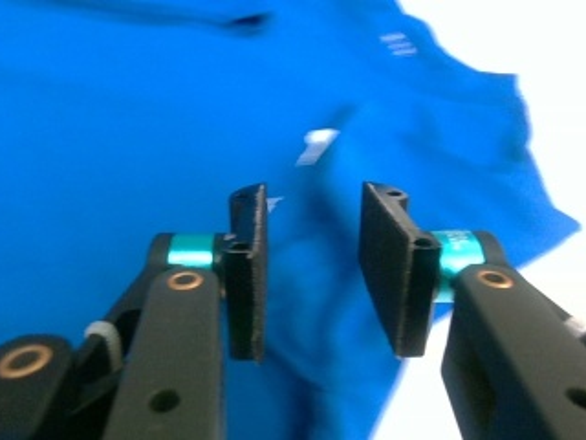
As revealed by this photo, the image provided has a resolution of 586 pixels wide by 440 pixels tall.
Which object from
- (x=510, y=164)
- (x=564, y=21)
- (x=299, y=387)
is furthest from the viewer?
(x=564, y=21)

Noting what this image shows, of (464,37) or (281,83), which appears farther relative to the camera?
(464,37)

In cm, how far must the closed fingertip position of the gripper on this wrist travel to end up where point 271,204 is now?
4.8

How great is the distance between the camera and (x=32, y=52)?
0.162 m

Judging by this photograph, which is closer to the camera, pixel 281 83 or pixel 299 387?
pixel 299 387

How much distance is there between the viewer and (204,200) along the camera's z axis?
15.1cm

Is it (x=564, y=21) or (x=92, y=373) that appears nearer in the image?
(x=92, y=373)

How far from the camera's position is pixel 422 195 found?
0.176 metres

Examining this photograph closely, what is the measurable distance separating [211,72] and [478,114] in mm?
136

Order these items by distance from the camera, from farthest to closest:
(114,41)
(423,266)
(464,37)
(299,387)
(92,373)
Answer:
(464,37)
(114,41)
(299,387)
(423,266)
(92,373)

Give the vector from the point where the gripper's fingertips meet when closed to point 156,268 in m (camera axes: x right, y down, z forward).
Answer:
(-0.031, 0.004, -0.032)

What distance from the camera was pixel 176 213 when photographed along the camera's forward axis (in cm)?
14.6

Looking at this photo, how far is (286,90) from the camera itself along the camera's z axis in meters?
0.188

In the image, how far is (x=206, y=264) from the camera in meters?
0.083

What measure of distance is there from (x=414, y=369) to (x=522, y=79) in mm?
200

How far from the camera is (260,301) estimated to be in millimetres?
85

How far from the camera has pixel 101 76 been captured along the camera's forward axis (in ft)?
0.541

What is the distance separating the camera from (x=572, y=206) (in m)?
0.208

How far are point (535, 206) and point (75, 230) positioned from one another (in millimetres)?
193

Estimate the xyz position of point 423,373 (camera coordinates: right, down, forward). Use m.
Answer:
(0.046, 0.054, 0.142)

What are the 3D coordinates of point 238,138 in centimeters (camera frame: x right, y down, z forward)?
(-2.3, -3.5, 16.8)

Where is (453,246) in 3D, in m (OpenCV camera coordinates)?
(0.033, 0.006, 0.085)

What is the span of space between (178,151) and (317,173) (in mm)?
58

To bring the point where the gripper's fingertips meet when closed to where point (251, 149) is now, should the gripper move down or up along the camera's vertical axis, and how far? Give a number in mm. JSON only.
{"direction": "up", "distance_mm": 36}

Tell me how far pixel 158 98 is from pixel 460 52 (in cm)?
18.4

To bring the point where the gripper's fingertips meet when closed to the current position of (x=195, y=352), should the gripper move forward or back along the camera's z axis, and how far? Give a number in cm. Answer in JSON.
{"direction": "back", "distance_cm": 5.9}

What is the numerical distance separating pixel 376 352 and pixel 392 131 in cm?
10.6
